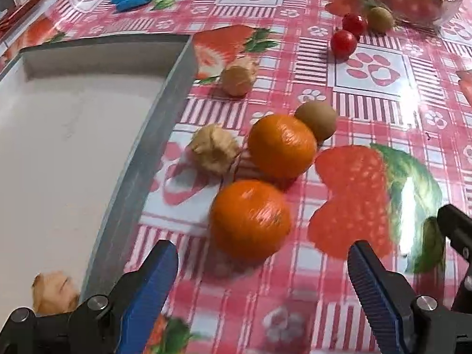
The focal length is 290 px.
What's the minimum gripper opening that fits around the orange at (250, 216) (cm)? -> Just about 3.6 centimetres.
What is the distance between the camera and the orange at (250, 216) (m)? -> Estimated at 0.125 metres.
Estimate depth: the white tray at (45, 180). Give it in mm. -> It's roughly 167 millimetres from the lens.
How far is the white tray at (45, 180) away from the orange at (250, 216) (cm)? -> About 15.6 centimetres, straight-line.
